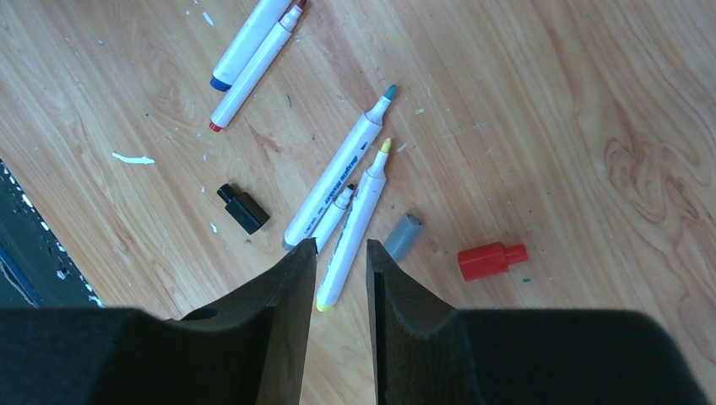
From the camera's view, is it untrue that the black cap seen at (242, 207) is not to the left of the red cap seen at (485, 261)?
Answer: Yes.
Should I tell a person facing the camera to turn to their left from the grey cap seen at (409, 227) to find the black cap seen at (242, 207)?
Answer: No.
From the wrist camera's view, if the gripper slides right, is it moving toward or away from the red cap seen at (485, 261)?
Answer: Toward.
